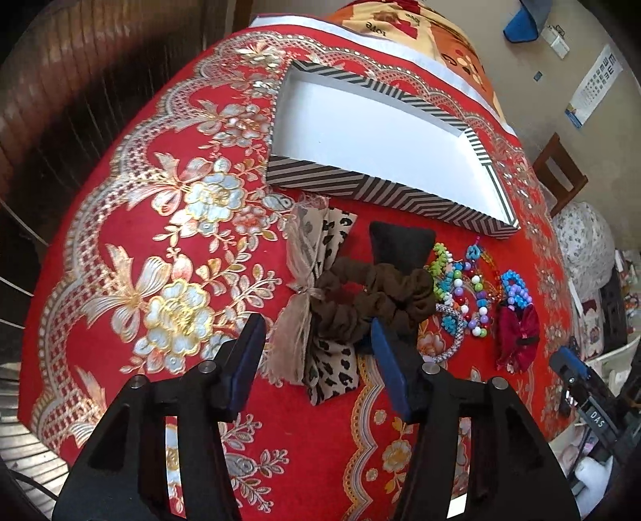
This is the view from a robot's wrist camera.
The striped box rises 3.4 cm from the table.
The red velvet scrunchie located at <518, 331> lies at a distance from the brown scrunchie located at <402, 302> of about 18.2 cm.
